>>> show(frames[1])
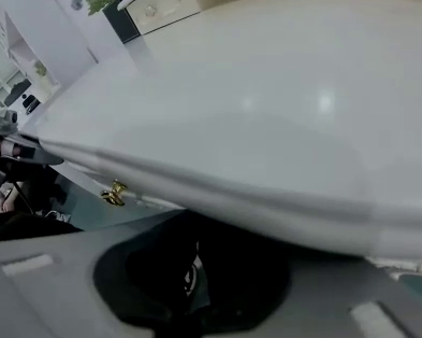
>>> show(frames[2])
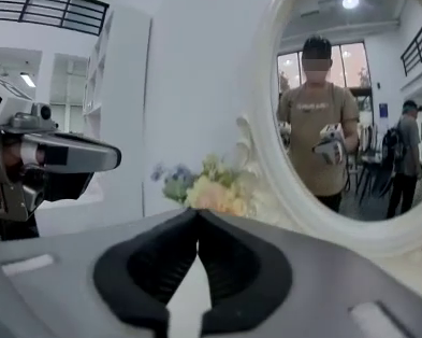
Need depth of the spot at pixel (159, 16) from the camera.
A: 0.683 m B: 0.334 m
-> A
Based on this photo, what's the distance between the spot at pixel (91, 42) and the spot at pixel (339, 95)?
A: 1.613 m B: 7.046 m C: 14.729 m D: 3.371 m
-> D
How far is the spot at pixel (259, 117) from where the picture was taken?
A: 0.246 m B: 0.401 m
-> B
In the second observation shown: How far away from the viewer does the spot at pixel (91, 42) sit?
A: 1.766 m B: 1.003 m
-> A
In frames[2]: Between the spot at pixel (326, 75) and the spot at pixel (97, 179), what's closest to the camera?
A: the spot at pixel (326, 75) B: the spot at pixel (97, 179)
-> A
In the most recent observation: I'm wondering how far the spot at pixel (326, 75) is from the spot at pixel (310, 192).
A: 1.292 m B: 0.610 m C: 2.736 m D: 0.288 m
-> D
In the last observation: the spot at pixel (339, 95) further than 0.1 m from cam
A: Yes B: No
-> A
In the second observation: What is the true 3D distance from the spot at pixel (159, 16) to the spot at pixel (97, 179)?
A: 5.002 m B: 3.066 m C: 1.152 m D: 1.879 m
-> C
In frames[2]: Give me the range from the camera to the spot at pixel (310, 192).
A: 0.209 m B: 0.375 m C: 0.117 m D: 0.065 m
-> B
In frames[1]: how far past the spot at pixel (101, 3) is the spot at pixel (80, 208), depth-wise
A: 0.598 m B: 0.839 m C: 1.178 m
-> B
